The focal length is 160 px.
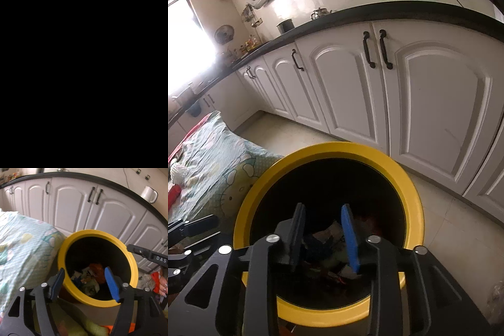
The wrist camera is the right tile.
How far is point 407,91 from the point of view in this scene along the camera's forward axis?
0.41 metres

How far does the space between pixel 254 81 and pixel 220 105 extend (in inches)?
20.17

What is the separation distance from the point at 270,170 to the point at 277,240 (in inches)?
8.48

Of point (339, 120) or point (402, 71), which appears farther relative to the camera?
point (339, 120)

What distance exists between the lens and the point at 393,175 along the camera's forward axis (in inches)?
7.94

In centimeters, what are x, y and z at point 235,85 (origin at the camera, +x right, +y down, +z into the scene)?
(-106.7, -90.5, 128.4)

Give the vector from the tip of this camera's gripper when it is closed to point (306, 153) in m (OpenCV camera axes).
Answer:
(-0.041, -0.063, 0.144)

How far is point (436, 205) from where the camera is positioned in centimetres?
59.3

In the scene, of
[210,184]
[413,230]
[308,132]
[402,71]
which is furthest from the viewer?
[308,132]

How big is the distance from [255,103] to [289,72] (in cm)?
105.9

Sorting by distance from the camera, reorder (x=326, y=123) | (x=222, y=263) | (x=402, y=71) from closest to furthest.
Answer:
1. (x=222, y=263)
2. (x=402, y=71)
3. (x=326, y=123)

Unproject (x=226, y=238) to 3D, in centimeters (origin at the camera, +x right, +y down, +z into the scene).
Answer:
(-20.7, 13.5, 22.6)

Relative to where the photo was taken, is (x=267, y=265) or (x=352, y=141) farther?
(x=352, y=141)

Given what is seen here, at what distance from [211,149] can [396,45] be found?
1.848 feet

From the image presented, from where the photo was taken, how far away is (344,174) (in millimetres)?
279

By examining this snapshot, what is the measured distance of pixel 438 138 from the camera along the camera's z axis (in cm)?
44.4

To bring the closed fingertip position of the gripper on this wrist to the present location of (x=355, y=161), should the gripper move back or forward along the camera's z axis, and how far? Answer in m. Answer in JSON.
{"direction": "forward", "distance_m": 0.122}

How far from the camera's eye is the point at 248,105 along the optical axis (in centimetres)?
150.4

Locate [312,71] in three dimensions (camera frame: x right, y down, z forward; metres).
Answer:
(-0.099, -0.441, 0.624)

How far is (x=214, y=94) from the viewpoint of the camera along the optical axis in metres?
1.16

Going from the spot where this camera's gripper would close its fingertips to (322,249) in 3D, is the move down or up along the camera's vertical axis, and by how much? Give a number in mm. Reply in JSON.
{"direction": "down", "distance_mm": 158}

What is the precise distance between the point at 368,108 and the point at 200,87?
78.14 inches

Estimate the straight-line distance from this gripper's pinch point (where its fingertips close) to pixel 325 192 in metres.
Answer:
0.19

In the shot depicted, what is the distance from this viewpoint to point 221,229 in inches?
8.51

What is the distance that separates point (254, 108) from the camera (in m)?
1.58

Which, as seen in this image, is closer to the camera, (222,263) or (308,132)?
(222,263)

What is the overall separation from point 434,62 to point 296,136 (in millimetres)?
1063
